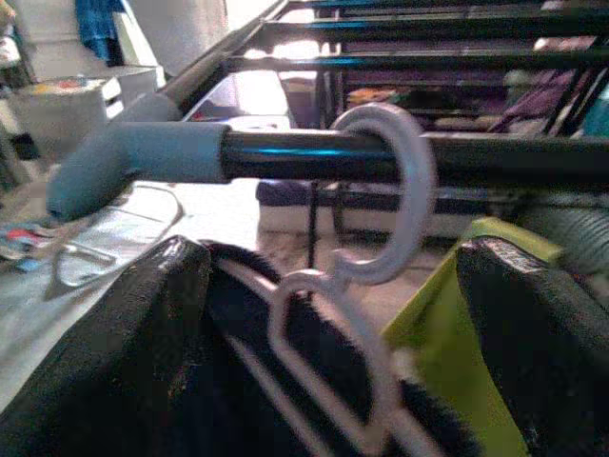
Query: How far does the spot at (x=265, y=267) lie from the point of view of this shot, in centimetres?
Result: Around 21.8 centimetres
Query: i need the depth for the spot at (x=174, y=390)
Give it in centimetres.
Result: Around 7.8 centimetres
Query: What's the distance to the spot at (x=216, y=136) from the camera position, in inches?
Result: Around 5.3 inches
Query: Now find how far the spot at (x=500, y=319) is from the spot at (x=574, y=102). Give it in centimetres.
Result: Around 102.1 centimetres
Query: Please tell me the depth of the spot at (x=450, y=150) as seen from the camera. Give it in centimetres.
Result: Around 13.1 centimetres
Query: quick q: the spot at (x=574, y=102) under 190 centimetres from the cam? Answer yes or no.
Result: Yes
